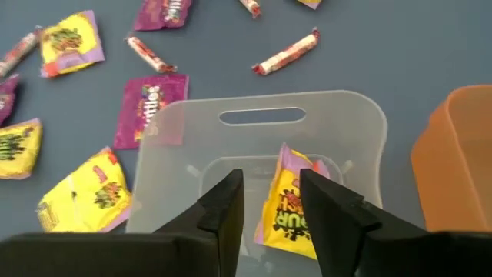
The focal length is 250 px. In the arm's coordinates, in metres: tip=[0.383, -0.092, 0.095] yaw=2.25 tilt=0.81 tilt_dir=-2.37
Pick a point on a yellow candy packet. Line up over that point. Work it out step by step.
Yellow candy packet: pixel (19, 135)
Where the gripper would land: (273, 213)
Error right in the picture ≈ -0.254 m
Error up in the picture ≈ 0.085 m
Picture right, in the arm's axes = (cos(yaw), sin(yaw)) = (cos(2.25), sin(2.25)) = (-0.628, 0.778)
Picture up, in the arm's axes = (-sin(yaw), cos(yaw)) = (-0.778, -0.628)
Move = error right × picture right + error up × picture up = -0.254 × (-0.628, 0.778) + 0.085 × (-0.778, -0.628) = (0.093, -0.251) m
Target = tip + move = (0.383, -0.092) + (0.093, -0.251) = (0.476, -0.343) m
Length of the move = √(0.093² + (-0.251)²) = 0.268 m
Lined up before moving (within 0.02 m)? 0.268 ≥ 0.02, so no
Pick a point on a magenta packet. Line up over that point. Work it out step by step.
Magenta packet: pixel (163, 14)
Where the gripper would land: (273, 213)
Error right in the picture ≈ -0.122 m
Error up in the picture ≈ 0.242 m
Picture right, in the arm's axes = (cos(yaw), sin(yaw)) = (cos(2.25), sin(2.25)) = (-0.628, 0.778)
Picture up, in the arm's axes = (-sin(yaw), cos(yaw)) = (-0.778, -0.628)
Move = error right × picture right + error up × picture up = -0.122 × (-0.628, 0.778) + 0.242 × (-0.778, -0.628) = (-0.112, -0.247) m
Target = tip + move = (0.383, -0.092) + (-0.112, -0.247) = (0.271, -0.339) m
Length of the move = √((-0.112)² + (-0.247)²) = 0.271 m
Lined up before moving (within 0.02 m)? 0.271 ≥ 0.02, so no
